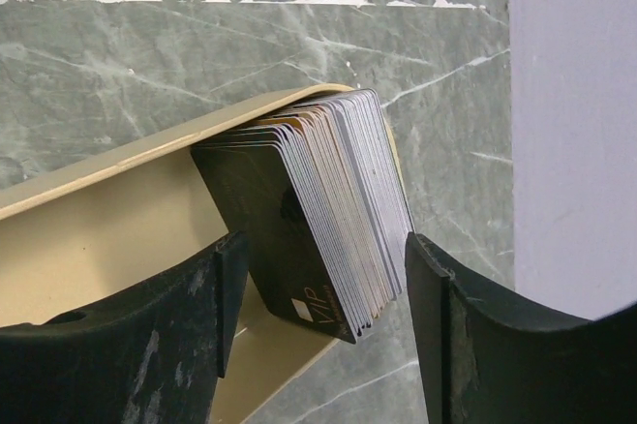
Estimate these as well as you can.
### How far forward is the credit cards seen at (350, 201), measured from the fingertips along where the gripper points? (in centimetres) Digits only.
1.2

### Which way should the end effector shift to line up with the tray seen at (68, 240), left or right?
left

